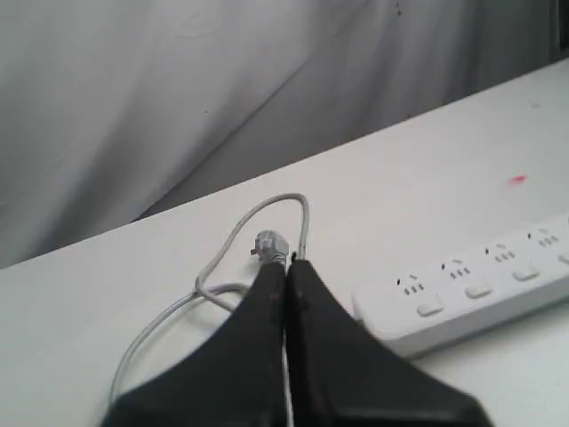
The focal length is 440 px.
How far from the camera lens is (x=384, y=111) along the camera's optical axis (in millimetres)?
1121

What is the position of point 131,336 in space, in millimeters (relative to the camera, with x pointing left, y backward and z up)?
(151, -439, -142)

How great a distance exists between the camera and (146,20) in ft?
2.627

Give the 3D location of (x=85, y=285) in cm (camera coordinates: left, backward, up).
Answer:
(24.7, -55.2, -11.4)

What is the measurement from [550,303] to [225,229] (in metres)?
0.383

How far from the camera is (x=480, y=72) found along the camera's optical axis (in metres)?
1.216

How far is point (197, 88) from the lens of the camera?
2.882 feet

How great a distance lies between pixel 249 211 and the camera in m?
0.624

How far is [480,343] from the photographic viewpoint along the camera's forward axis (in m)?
0.331

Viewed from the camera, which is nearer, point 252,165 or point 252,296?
point 252,296

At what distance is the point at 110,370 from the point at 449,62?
1.087m

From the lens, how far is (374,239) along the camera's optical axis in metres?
0.488

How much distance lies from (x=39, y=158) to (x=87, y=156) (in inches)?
3.06

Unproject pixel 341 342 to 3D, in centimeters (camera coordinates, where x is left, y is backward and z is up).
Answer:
(-1.1, -7.9, -2.7)

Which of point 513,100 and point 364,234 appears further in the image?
point 513,100

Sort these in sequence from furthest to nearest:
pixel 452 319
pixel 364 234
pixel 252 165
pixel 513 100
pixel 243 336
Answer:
pixel 252 165 → pixel 513 100 → pixel 364 234 → pixel 452 319 → pixel 243 336

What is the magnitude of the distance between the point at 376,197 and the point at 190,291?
26.3 cm

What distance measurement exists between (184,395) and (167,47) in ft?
2.796

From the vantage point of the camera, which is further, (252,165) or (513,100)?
(252,165)

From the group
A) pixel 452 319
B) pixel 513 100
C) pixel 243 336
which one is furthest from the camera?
pixel 513 100

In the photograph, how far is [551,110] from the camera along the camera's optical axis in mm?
695

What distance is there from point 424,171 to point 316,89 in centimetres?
46.1

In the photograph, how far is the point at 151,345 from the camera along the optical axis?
0.418m
